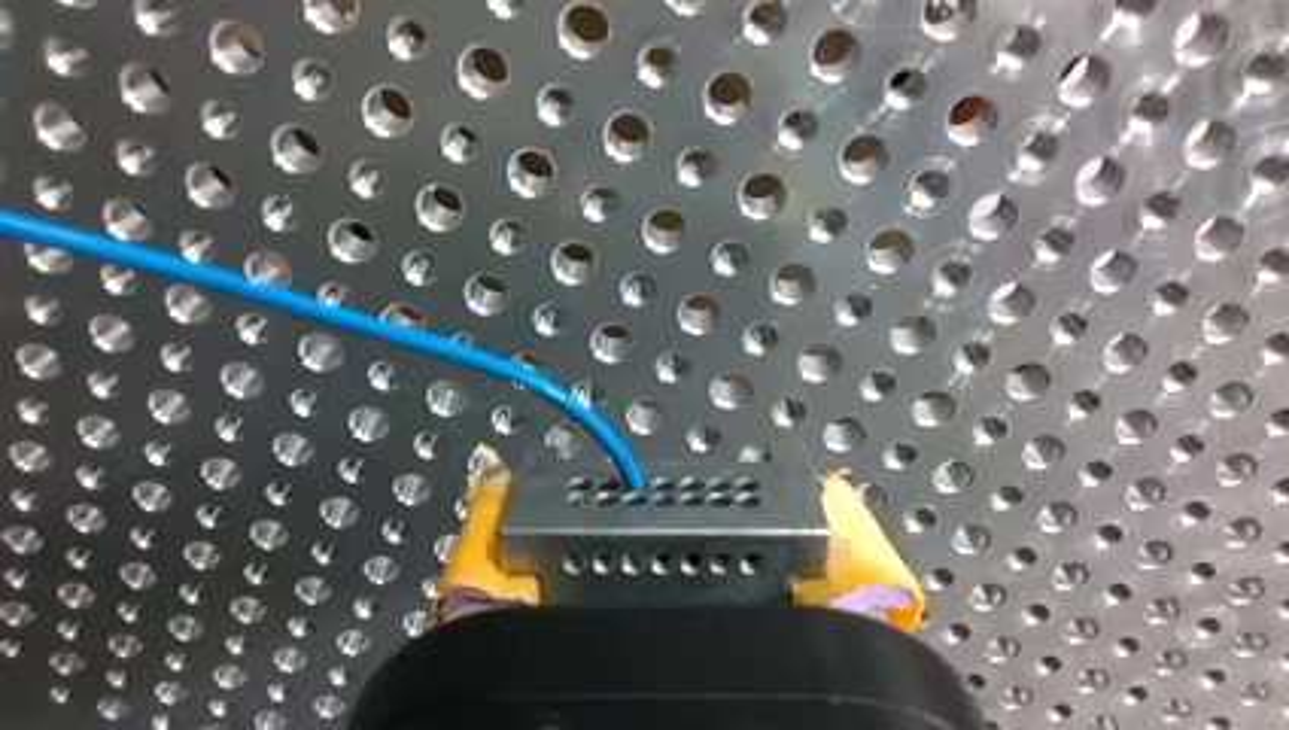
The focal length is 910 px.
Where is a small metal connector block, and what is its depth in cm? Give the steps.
Position in the image: (703, 539)
Endpoints: (503, 533), (828, 533)
Size in pixels = 828 - 503 = 325 px
Actual size ≈ 3.9 cm
Depth = focal length × actual size / size in pixels = 910 × 3.9 / 325 = 10.9 cm
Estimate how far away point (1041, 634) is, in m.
0.237
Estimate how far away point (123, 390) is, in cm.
20.6
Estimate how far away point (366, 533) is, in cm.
22.6
